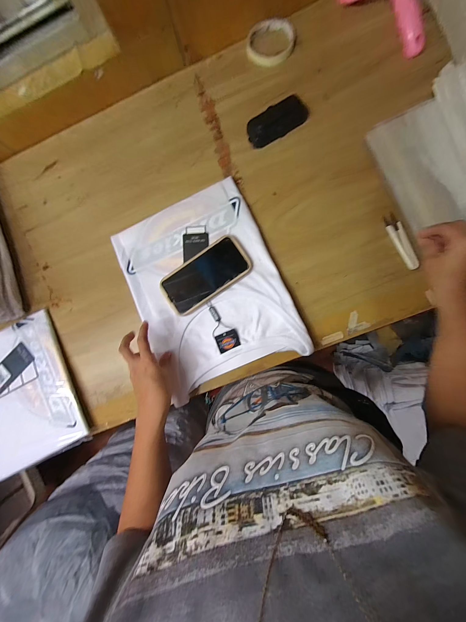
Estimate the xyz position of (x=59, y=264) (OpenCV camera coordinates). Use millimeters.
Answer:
(-355, -96, 462)

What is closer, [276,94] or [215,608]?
[215,608]

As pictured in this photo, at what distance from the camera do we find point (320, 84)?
418mm

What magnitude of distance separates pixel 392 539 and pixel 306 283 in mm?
325

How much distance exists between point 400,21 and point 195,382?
71.5 cm

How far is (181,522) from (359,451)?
6.24 inches

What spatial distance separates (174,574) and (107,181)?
58.4 cm

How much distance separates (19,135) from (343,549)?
0.808m

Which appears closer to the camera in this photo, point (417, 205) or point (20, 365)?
point (417, 205)

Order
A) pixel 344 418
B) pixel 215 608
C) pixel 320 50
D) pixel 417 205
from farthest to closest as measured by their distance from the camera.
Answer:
pixel 320 50 > pixel 417 205 > pixel 344 418 > pixel 215 608

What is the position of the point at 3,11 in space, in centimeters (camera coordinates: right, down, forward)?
(-36.4, -47.5, 35.7)

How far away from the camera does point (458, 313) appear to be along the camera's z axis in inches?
10.96

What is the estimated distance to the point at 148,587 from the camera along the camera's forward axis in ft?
0.527

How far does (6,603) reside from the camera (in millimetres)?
495

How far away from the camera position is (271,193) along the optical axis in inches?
16.42

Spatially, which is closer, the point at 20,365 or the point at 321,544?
the point at 321,544

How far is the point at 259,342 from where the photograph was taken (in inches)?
15.12

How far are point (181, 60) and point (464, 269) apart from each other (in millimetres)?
607

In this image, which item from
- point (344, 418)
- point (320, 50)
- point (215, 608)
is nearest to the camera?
point (215, 608)

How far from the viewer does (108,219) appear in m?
0.452

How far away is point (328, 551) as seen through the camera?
0.148 meters

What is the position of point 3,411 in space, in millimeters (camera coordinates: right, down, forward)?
(-443, 194, 434)

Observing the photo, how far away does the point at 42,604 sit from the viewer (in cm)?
45.2
